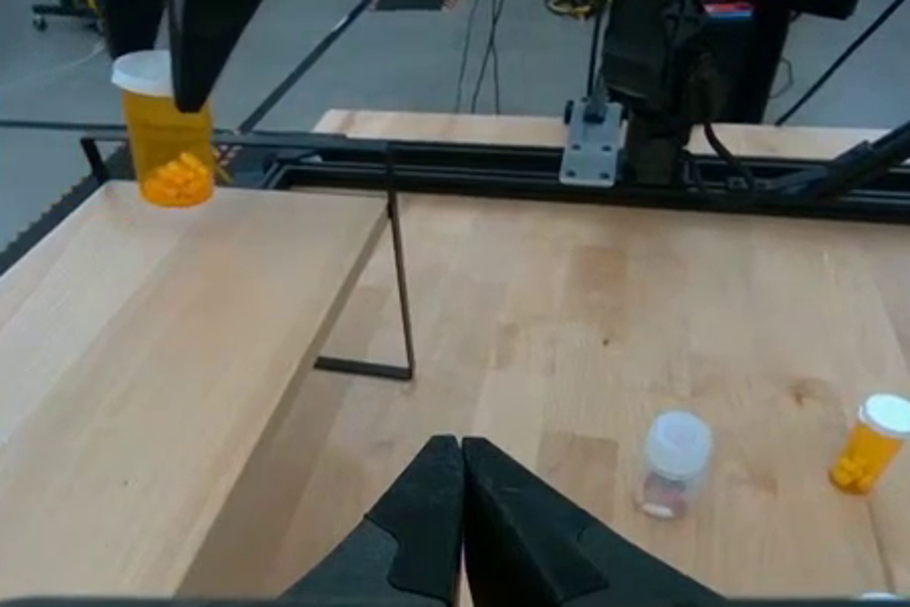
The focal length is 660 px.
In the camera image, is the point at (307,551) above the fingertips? no
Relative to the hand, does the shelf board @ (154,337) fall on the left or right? left
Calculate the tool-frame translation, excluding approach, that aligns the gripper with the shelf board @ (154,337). left by 12.7 centimeters, down by 3.9 centimeters
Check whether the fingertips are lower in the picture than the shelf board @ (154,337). yes
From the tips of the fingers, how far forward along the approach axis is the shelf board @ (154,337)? 19.6 centimeters
